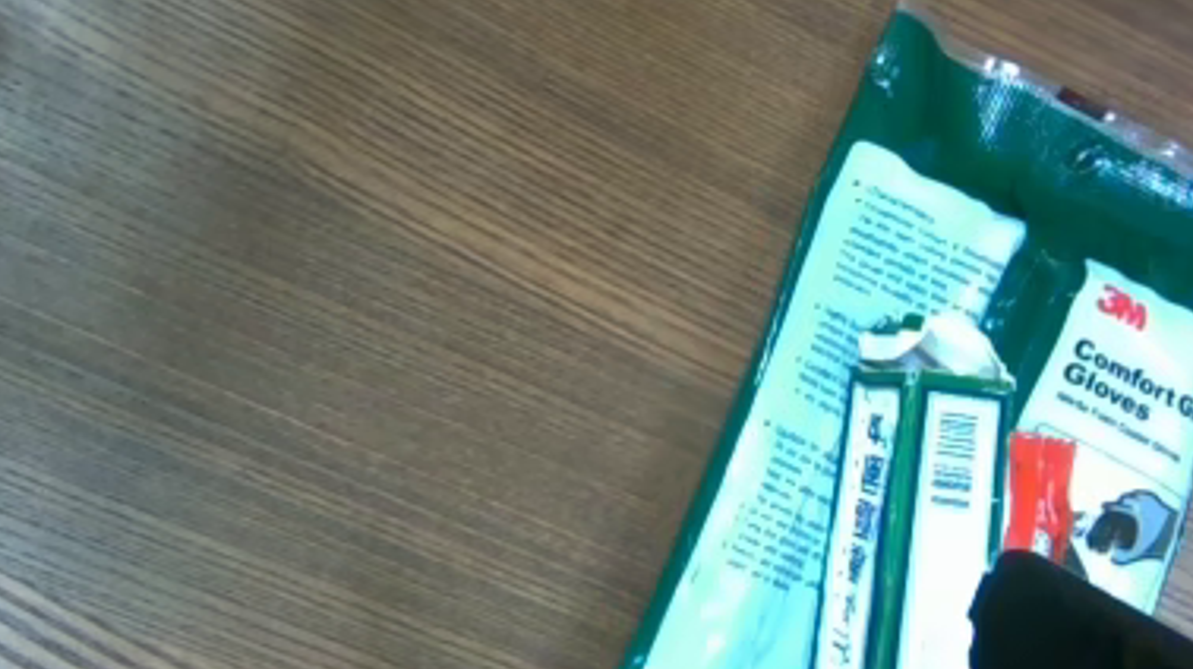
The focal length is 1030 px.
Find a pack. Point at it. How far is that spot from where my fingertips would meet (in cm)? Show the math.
Where the fingertips would meet: at (443, 614), depth: about 9.5 cm
Pack: at (1011, 219), depth: about 27.5 cm
Forward = object depth - fingertip depth = 27.5 - 9.5 = 18.0 cm
Right of the fingertips: about 15.2 cm
Down from the fingertips: about -4.3 cm
Straight-line distance = sqrt(forward^2 + right^2 + down^2) = sqrt(18.0^2 + 15.2^2 + (-4.3)^2) = 23.9 cm
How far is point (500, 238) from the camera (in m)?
0.272
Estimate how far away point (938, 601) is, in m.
0.235
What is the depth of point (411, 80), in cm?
27.3
